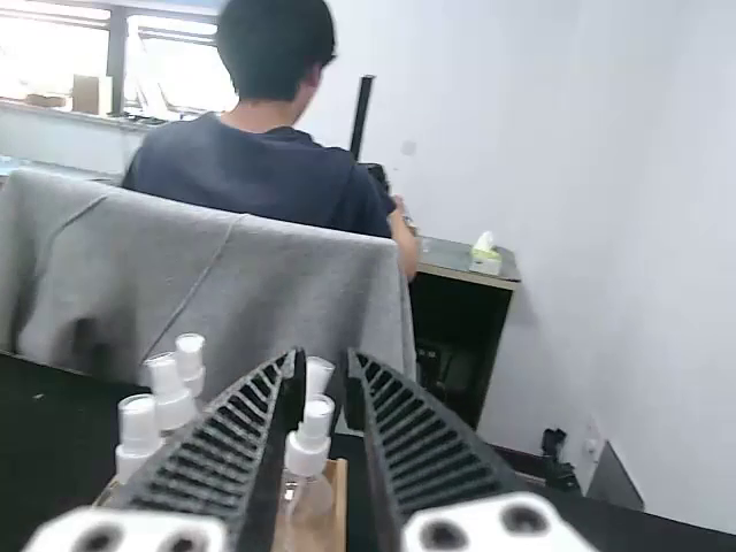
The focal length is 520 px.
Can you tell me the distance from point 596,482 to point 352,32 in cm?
151.1

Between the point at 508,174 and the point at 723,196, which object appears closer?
the point at 723,196

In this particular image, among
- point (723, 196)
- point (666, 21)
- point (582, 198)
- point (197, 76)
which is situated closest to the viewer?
point (723, 196)

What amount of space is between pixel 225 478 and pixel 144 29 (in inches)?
94.66

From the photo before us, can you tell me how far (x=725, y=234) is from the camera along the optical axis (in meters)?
0.939

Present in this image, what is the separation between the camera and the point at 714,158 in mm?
1017

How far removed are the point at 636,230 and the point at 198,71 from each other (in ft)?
5.653

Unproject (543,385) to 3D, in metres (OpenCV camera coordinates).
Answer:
(0.577, 0.366, 1.663)

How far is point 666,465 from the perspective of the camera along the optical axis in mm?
1002

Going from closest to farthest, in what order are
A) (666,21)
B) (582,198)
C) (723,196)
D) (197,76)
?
(723,196)
(666,21)
(582,198)
(197,76)

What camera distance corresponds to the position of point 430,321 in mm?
1650

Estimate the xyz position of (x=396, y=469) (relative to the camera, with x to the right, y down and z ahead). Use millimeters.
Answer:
(6, 35, 91)

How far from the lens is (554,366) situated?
1.640m

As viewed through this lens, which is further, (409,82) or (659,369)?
(409,82)

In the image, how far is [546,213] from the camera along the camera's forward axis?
1707 millimetres

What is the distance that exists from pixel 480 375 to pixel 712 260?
83.3cm

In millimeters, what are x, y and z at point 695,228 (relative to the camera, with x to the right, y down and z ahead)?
(658, -83, 1034)

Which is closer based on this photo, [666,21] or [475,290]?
[666,21]

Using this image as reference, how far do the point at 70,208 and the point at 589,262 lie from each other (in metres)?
1.338

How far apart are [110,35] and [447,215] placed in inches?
61.21

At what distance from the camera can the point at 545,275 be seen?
165.9 centimetres

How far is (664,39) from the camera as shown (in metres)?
1.286

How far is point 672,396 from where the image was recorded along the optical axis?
1021 mm
